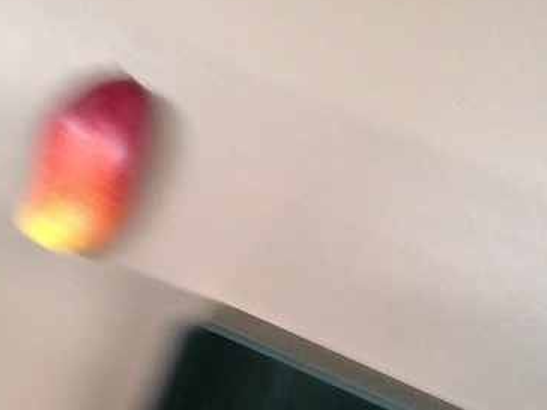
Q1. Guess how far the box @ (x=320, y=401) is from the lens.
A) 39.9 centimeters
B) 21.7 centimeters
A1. A

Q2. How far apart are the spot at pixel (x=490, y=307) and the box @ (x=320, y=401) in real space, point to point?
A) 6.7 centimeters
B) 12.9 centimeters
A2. B

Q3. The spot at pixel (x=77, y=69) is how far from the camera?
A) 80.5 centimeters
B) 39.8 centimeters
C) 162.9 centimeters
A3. B

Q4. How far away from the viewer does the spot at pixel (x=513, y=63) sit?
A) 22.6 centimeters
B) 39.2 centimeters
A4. B

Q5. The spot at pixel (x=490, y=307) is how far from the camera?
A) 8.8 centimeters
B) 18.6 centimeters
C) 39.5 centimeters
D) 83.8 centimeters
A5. C

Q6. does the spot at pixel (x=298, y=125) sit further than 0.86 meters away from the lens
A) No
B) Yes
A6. A

